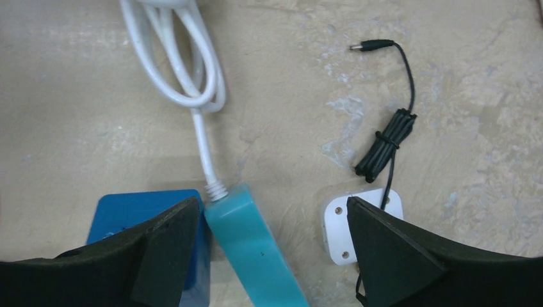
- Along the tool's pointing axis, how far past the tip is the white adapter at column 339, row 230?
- 2.4 cm
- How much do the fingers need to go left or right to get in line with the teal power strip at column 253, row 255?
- left 1.3 cm
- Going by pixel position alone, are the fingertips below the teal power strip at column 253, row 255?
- no
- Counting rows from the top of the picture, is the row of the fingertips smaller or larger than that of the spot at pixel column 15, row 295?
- smaller
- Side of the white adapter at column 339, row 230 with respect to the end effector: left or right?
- right
